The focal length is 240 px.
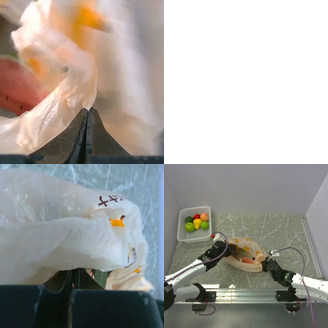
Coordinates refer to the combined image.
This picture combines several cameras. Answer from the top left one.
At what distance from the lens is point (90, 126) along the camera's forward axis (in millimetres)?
113

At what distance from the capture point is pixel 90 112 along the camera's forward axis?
13.8 centimetres

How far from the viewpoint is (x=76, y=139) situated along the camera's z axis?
0.311 feet

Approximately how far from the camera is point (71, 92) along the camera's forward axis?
15.5 centimetres

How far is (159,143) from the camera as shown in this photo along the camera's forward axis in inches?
8.19

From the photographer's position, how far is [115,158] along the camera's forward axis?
35 mm

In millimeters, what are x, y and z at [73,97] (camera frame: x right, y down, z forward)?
(-5, 11, 156)

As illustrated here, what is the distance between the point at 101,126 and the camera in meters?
0.113

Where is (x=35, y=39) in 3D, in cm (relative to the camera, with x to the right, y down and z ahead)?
(-2.9, -2.6, 14.7)

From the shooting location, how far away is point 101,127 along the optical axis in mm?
110

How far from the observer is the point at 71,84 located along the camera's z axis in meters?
0.154
